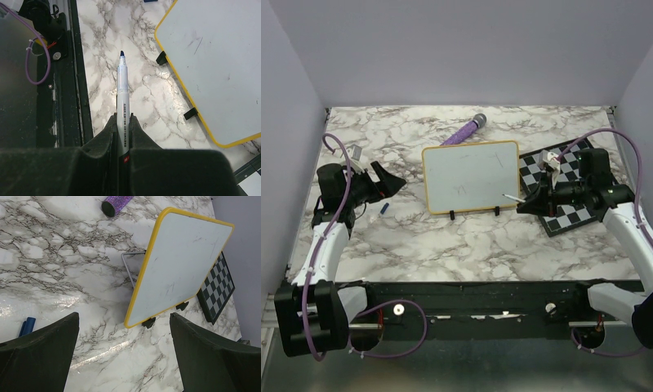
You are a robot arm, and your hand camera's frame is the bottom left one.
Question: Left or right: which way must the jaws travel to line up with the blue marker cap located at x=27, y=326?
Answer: Aligning the TCP with the blue marker cap located at x=27, y=326 requires a shift to the left.

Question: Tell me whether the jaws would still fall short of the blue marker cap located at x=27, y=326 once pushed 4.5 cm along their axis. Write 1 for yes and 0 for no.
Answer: 0

